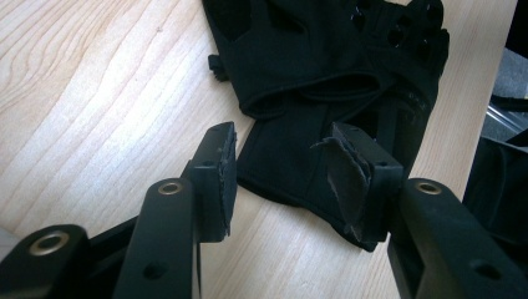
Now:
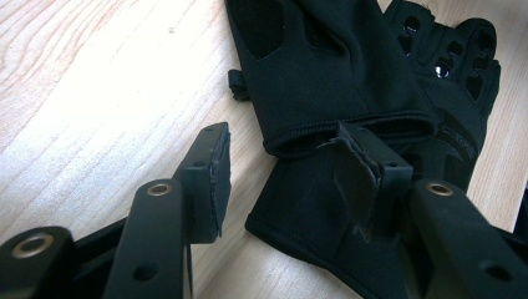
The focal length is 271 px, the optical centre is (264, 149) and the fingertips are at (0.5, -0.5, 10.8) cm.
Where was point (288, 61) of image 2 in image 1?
[255, 41]
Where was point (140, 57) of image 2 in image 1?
[135, 53]
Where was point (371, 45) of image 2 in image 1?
[325, 23]
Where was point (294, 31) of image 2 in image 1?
[260, 18]
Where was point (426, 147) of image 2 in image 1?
[382, 106]
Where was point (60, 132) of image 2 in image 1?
[76, 116]
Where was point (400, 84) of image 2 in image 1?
[350, 49]
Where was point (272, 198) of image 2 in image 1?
[249, 153]
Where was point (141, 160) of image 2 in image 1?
[141, 133]
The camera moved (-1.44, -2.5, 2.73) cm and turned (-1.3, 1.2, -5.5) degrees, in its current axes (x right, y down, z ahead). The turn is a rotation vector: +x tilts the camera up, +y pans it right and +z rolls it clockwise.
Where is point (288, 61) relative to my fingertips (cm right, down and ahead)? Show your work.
Match in image 1: (255, 41)
Lens distortion: small
Without the rotation = (255, 41) rotated by (1.3, -1.2, 5.5) degrees = (260, 33)
Disparity in x = 260 - 288 = -28 px
Pixels from centre = 260 - 264 = -4 px
Depth = (focal length · move right - pixels from centre · move ahead) / disparity = (271 · (-1.44) - (-4) · 2.73) / (-28) = (-390.24 - (-10.92)) / (-28) = -379.32 / (-28) = 13.5 cm
Right of the camera = (x - centre x) · depth / focal length = (288 - 264) · 13.5 / 271 = 1.2 cm
Down from the camera = (y - centre y) · depth / focal length = (61 - 149) · 13.5 / 271 = -4.4 cm
From the fingertips = (right, down, depth) - fingertips = (1.2, -4.4, 13.5) - (0.5, -0.5, 10.8) = (0.7, -3.9, 2.7) cm
Is that point where the fingertips would close? no
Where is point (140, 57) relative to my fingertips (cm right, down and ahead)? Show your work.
Match in image 1: (135, 53)
Lens distortion: small
Without the rotation = (135, 53) rotated by (1.3, -1.2, 5.5) degrees = (137, 33)
Disparity in y = 33 - 57 = -24 px
Pixels from centre = 33 - 149 = -116 px
Depth = (focal length · move down - pixels from centre · move ahead) / disparity = (271 · (-2.5) - (-116) · 2.73) / (-24) = (-677.5 - (-316.68)) / (-24) = -360.82 / (-24) = 15.0 cm
Right of the camera = (x - centre x) · depth / focal length = (140 - 264) · 15.0 / 271 = -6.9 cm
Down from the camera = (y - centre y) · depth / focal length = (57 - 149) · 15.0 / 271 = -5.1 cm
From the fingertips = (right, down, depth) - fingertips = (-6.9, -5.1, 15.0) - (0.5, -0.5, 10.8) = (-7.4, -4.6, 4.2) cm
Is that point where the fingertips would close? no
